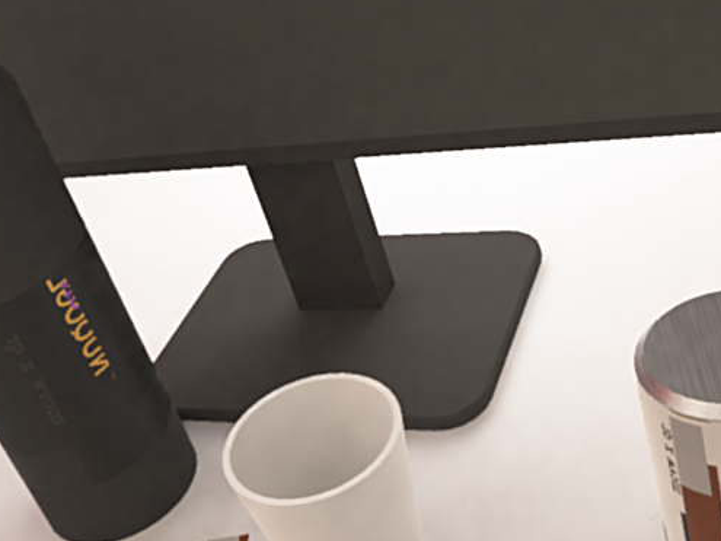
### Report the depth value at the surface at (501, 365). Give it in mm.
Approximately 631 millimeters.

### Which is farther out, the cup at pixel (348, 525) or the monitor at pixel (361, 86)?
The monitor.

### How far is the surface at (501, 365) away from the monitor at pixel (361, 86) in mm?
Approximately 165 millimeters.

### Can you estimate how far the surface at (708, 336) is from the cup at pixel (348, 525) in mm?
Approximately 156 millimeters.

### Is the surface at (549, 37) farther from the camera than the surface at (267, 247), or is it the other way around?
The surface at (267, 247).

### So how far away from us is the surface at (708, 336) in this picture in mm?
Approximately 447 millimeters.

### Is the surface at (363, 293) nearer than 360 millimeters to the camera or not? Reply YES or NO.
NO.

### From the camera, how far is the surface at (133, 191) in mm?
Approximately 935 millimeters.

